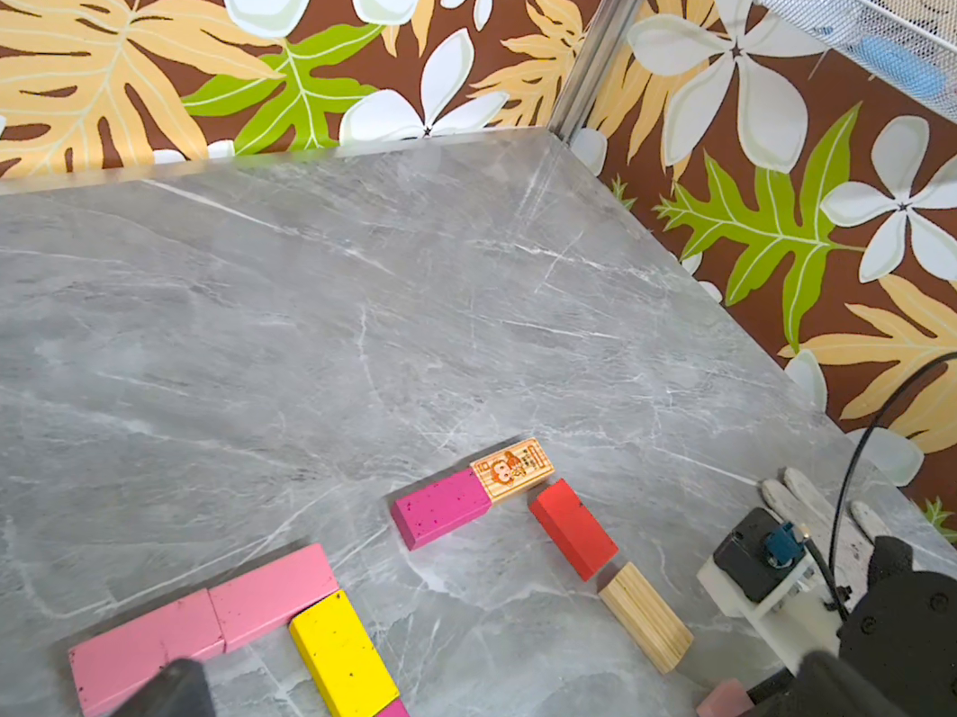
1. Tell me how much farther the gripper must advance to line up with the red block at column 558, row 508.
26.5 cm
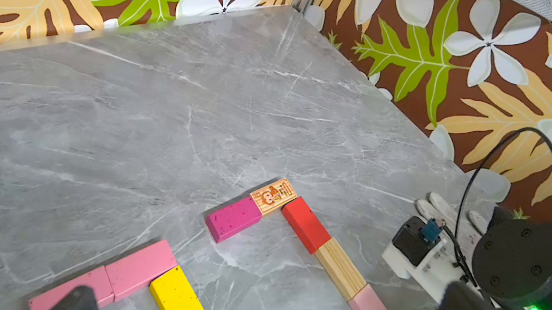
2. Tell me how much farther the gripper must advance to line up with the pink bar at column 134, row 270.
17.0 cm
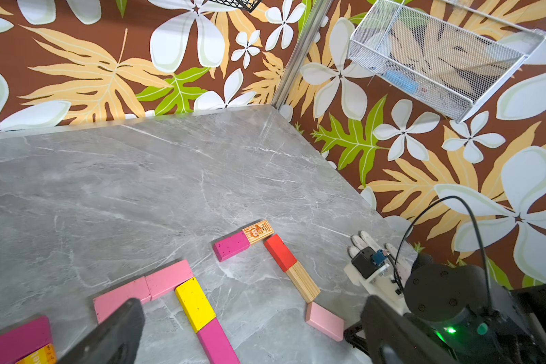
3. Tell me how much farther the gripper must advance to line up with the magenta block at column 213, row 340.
11.5 cm
